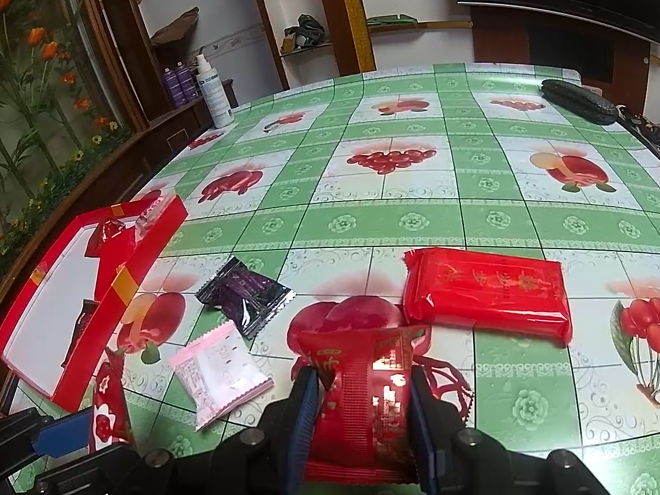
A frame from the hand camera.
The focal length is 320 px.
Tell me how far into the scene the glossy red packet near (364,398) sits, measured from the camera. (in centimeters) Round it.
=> The depth is 10 cm.
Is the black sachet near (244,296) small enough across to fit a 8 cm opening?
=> Yes
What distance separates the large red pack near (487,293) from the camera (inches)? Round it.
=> Depth: 7 in.
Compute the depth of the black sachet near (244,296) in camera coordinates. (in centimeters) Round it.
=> Estimated at 21 cm.
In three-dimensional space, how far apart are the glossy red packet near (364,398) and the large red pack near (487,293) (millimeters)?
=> Close to 108 mm.
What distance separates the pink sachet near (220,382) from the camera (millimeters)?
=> About 167 mm.
